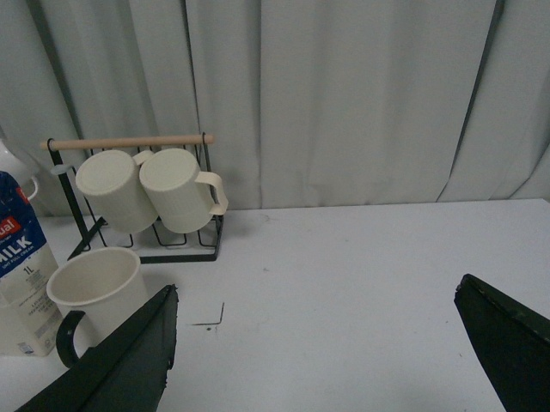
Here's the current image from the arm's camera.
What is the forward (approach-axis) distance from the jaw tips to the milk? Round it.
Answer:
20 centimeters
How far should the hand move laterally to line up with the cup? Round it.
Answer:
23 centimeters to the left
Forward gap along the tool axis between gripper tips and the cup? Round it.
Answer:
24 centimeters
Which way is the milk, left or right of the gripper jaws?
Answer:
left
